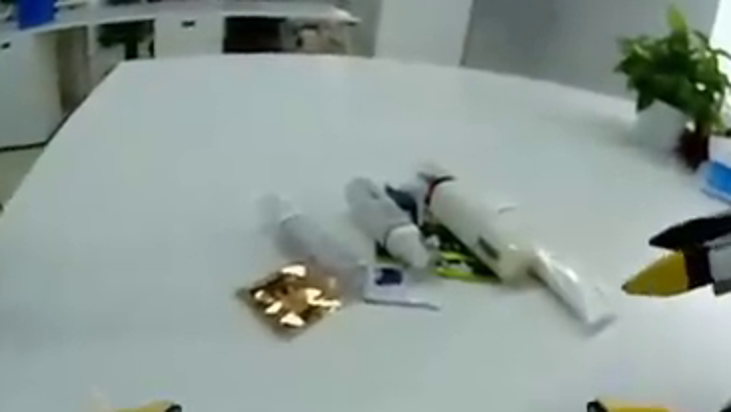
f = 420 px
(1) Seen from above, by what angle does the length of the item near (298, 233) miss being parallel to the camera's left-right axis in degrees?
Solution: 45
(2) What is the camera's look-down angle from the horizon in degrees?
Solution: 30
